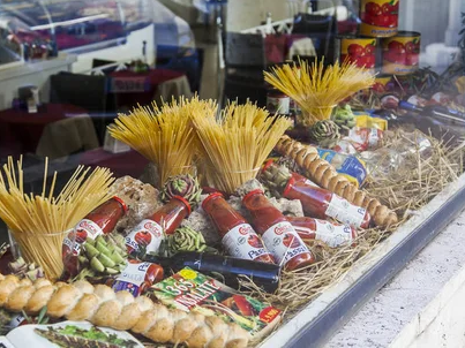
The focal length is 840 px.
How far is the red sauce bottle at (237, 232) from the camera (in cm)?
171.1
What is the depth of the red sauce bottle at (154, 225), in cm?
169.5
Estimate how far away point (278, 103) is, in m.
2.28
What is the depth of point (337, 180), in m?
2.03
